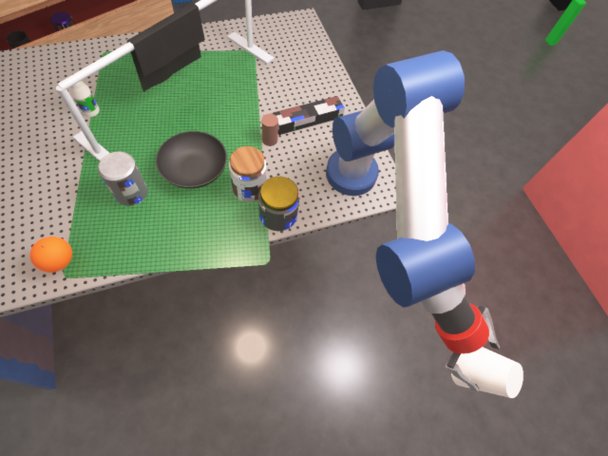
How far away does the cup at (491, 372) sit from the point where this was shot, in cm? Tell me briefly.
68.5 centimeters from the camera.
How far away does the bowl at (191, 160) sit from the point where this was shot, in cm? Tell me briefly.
98.3 centimeters from the camera.
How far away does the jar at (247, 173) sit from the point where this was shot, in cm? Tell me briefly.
84.4 centimeters from the camera.
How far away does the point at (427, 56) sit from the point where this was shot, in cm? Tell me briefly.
62.3 centimeters from the camera.
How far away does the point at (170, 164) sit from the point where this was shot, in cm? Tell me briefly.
96.5 centimeters from the camera.
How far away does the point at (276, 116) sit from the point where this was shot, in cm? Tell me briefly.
102.6 centimeters from the camera.
